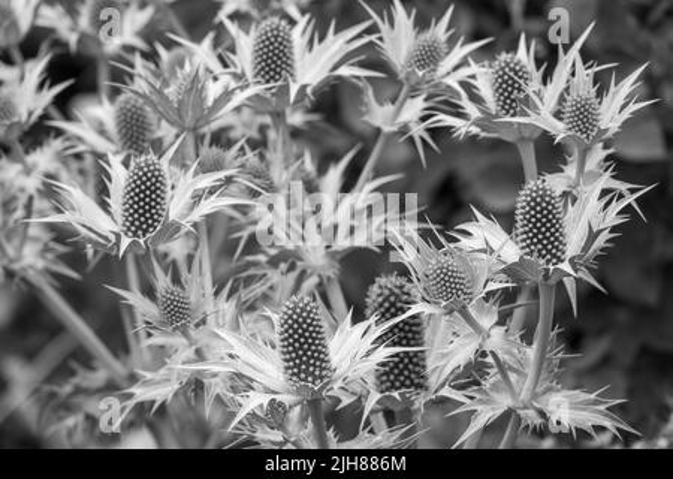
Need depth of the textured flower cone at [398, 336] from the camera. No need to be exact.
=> 58 cm
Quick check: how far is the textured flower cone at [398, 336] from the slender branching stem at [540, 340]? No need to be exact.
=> 5 cm
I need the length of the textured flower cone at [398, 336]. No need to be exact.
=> 4 cm
